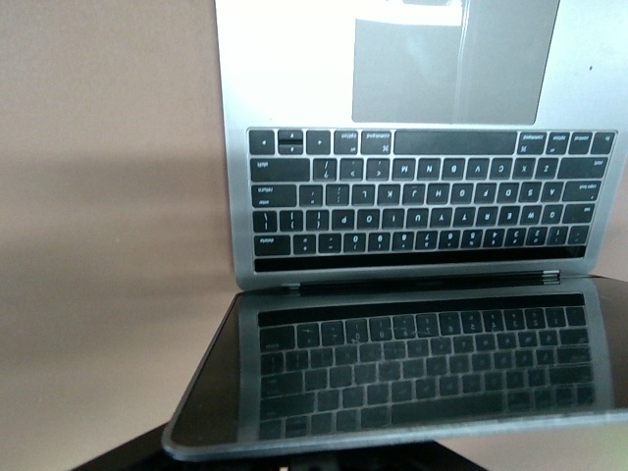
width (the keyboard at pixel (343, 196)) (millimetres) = 101
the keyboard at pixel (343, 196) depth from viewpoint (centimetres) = 27.2
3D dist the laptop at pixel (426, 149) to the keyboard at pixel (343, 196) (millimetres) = 66
